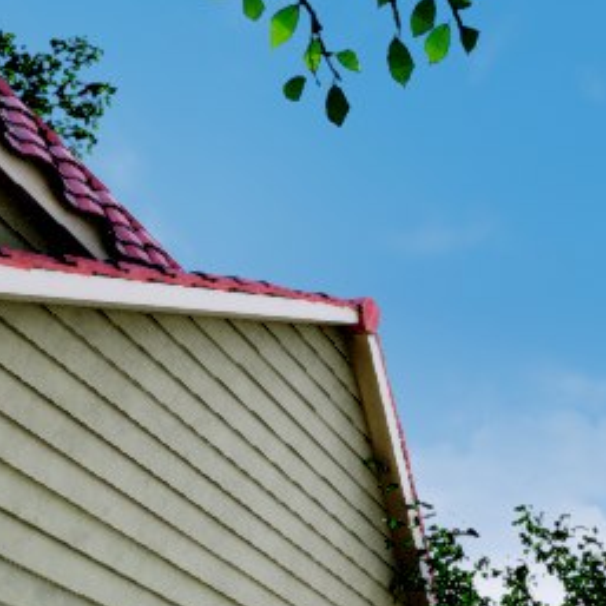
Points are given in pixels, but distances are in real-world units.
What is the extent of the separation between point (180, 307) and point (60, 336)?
35.0 inches

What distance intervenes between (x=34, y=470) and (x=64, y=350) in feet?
2.71

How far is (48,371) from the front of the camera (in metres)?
5.13

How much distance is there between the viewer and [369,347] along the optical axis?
7.71m

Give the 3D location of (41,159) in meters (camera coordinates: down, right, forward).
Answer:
(-0.89, -1.73, 5.61)

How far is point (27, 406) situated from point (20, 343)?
1.32 ft

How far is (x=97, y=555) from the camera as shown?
5.16 m

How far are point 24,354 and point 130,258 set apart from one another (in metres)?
1.35

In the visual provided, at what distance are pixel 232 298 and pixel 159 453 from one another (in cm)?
136

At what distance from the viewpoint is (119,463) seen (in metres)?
5.43

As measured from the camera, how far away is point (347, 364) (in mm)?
7834

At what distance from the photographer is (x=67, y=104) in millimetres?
21556

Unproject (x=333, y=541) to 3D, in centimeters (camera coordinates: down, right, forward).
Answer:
(240, 31, 723)

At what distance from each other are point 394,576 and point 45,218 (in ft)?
16.8

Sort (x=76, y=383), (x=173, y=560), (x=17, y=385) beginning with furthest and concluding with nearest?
(x=173, y=560) > (x=76, y=383) > (x=17, y=385)

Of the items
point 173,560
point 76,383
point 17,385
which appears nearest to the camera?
point 17,385

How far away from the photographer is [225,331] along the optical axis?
6.47m

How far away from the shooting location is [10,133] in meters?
5.75

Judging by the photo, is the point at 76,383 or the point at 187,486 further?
the point at 187,486

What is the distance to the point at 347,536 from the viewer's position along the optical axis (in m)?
7.45

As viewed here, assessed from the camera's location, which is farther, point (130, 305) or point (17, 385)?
point (130, 305)

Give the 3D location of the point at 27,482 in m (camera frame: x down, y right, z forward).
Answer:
(1.18, -1.73, 4.88)
